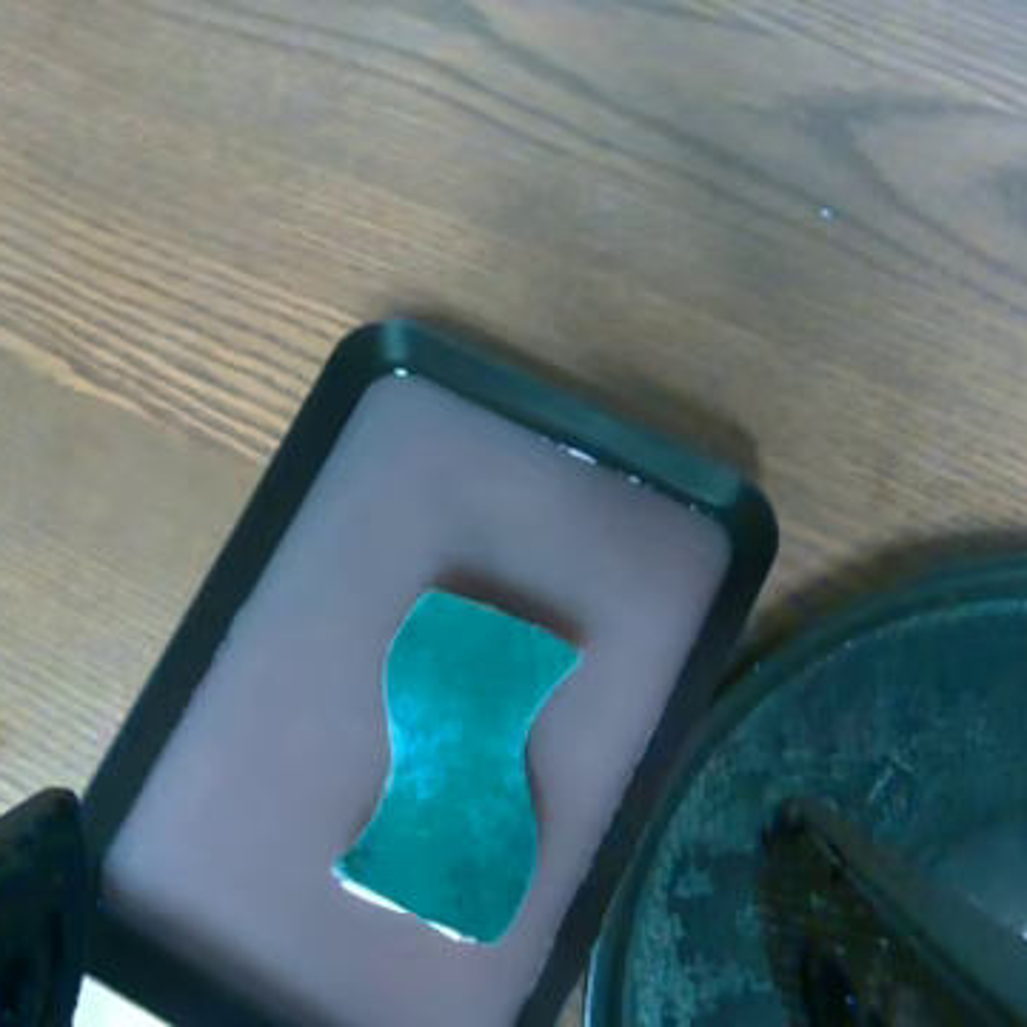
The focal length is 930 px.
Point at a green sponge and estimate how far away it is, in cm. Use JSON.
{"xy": [437, 860], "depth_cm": 33.6}
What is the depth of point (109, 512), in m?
0.407
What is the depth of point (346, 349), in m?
0.394
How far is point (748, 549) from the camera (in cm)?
36.5
